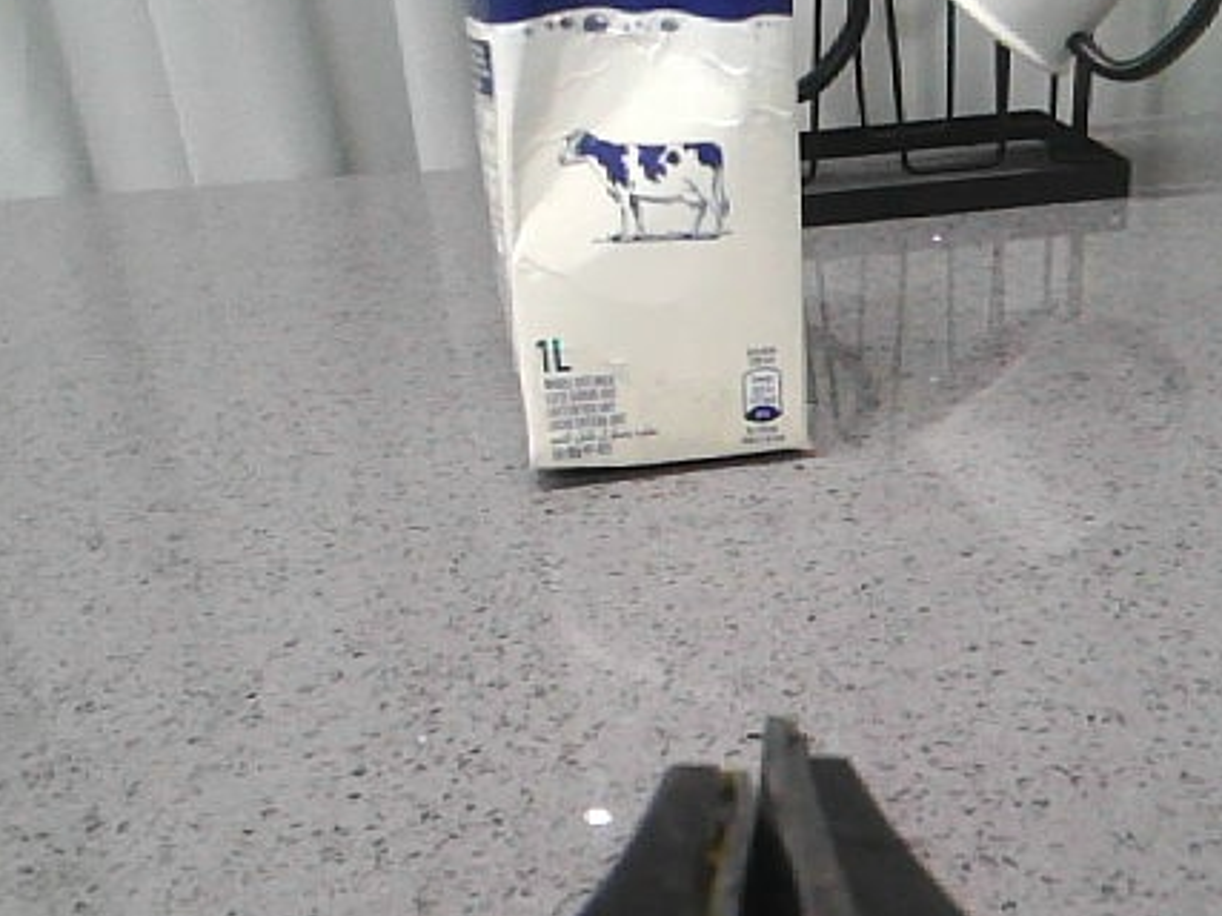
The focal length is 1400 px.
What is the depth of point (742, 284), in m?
0.343
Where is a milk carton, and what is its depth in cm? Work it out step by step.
Pixel: (628, 30)
Edges: (487, 190), (795, 179)
Size in the image = √((795 - 487)² + (190 - 179)²) = 308 px
Actual size ≈ 7.3 cm
Distance from the camera = focal length × actual size / size in the image = 1400 × 7.3 / 308 = 33.2 cm
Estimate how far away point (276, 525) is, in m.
0.356
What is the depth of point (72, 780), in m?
0.261
